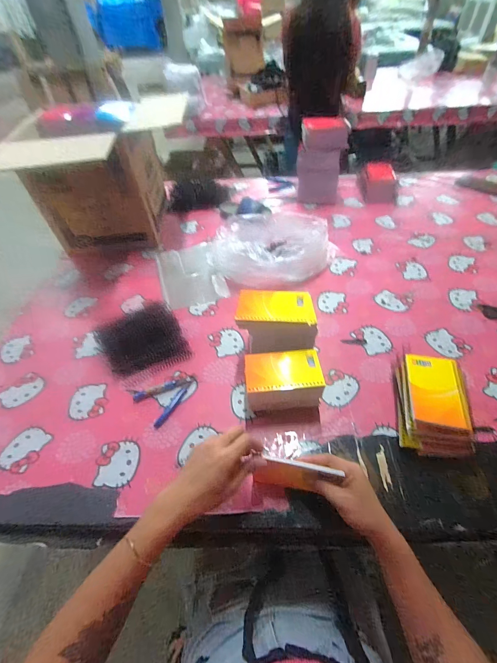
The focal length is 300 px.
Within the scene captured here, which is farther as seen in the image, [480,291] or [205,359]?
[480,291]

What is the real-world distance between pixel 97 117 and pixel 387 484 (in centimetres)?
120.6

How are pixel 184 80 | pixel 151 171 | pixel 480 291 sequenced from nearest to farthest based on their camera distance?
pixel 480 291 → pixel 151 171 → pixel 184 80

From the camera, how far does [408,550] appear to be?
1.191 feet

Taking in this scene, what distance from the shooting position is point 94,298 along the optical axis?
32.97 inches

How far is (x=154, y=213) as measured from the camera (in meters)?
0.959

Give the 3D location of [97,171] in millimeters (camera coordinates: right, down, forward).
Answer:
(-394, -412, 829)

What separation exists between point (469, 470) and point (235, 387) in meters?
0.418

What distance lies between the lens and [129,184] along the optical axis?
849mm

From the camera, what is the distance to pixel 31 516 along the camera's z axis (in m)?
0.461

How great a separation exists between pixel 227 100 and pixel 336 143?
1.812 meters

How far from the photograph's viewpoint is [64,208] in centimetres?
87.1

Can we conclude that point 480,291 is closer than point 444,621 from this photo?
No

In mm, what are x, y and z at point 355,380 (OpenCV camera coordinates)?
(216, 102, 589)

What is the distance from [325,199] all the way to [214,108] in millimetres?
1491

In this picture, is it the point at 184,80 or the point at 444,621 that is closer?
the point at 444,621

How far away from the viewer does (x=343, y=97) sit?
1795mm

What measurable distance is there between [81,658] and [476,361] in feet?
2.550

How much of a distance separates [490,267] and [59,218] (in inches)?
49.26

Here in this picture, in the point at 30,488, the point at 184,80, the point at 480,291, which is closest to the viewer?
the point at 30,488

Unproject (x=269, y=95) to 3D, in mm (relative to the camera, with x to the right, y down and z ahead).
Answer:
(135, -1486, 2021)

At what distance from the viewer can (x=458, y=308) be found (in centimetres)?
70.7

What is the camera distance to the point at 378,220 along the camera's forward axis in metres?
1.001
